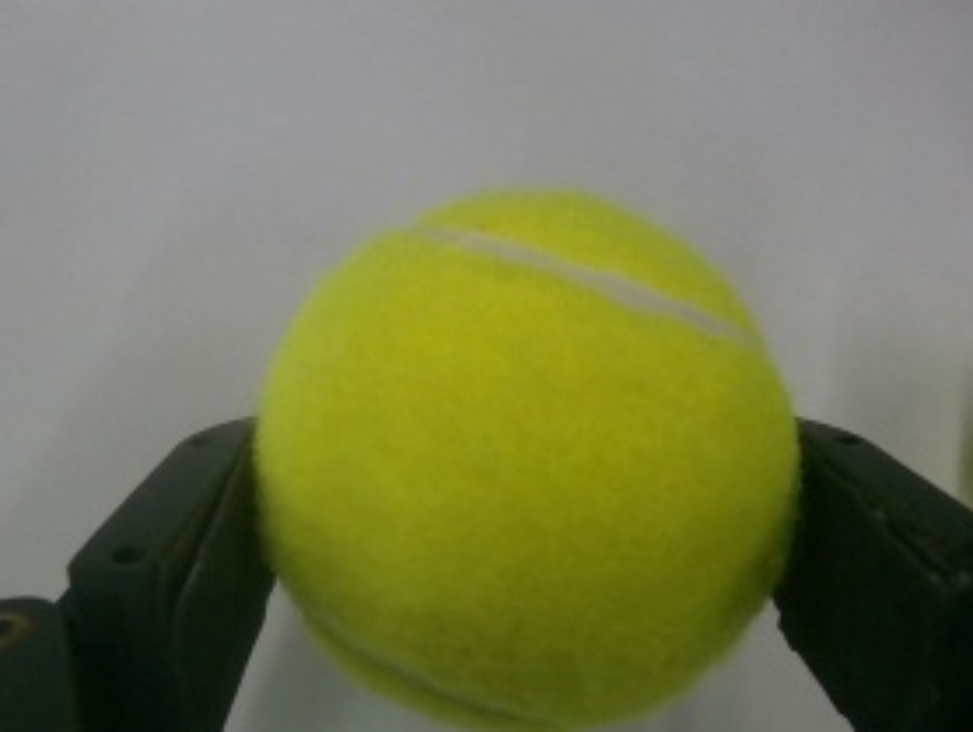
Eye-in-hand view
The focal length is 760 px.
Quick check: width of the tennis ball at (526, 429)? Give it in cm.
Just about 6.0 centimetres.
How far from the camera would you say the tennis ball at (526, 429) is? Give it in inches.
Its depth is about 3.0 inches.
